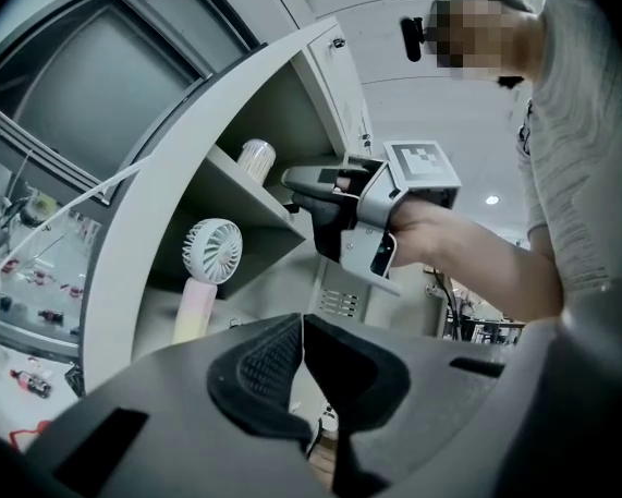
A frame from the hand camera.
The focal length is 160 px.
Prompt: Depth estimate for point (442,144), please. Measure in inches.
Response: The range from the camera to point (442,144) is 55.1 in.

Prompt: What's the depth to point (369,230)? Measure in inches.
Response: Measured from the camera, point (369,230) is 5.8 in away.

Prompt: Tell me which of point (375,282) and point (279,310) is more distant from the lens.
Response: Out of point (375,282) and point (279,310), the one further from the camera is point (279,310).

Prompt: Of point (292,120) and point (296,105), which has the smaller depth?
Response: When point (292,120) and point (296,105) are compared by distance to the camera, the closer is point (296,105).

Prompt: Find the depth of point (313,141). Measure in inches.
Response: Seen from the camera, point (313,141) lies at a depth of 14.9 in.

